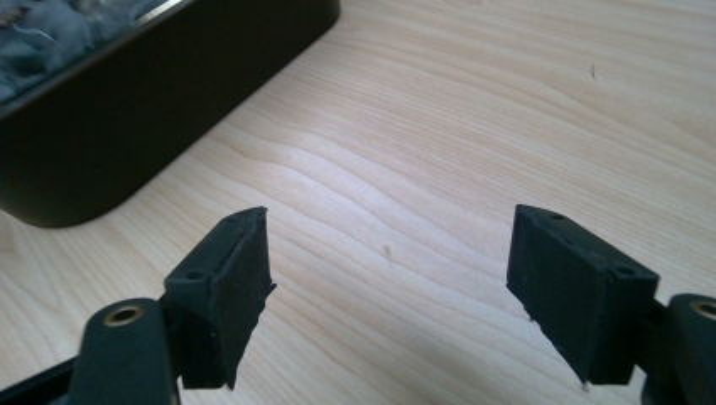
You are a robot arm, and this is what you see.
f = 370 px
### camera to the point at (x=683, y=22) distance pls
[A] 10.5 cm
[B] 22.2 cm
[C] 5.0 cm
B

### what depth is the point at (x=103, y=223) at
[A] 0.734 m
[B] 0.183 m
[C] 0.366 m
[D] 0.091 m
B

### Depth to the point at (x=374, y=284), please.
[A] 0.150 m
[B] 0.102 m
A

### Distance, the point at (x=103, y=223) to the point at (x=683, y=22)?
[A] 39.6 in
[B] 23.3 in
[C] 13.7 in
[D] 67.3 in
C

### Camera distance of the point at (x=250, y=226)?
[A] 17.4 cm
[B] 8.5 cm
B

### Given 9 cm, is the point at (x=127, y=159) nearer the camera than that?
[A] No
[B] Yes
A

